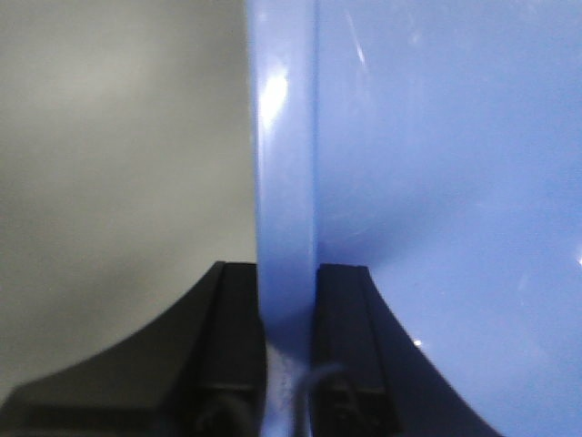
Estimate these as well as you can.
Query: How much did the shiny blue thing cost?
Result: I can't tell its price from the photo.
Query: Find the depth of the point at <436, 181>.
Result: About 143 millimetres.
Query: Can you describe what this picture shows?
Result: A close-up of a glossy light blue object with a raised rim or edge running down the middle, a blurry grey surface to the left, and dark gripper fingers at the bottom.
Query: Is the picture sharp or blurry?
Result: It's quite blurry, with little fine detail visible.
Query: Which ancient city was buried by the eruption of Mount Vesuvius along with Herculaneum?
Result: Pompeii was buried by that eruption in AD 79.
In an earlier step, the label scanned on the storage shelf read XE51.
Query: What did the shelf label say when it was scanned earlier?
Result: It read XE51.
